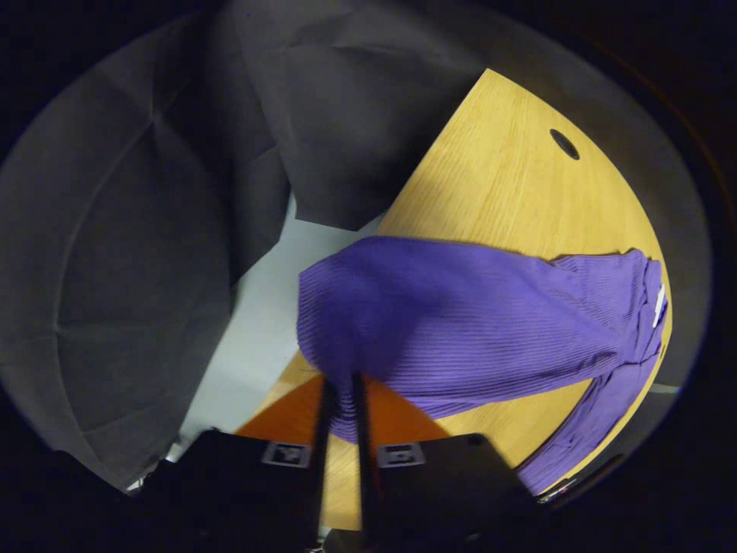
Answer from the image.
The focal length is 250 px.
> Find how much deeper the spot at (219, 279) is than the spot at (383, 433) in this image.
42.3cm.
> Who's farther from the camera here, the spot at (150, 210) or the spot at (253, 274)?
The spot at (253, 274).
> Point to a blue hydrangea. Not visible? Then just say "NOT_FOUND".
NOT_FOUND
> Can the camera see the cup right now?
Nope.
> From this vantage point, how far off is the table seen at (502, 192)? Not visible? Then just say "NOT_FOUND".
14.8cm.
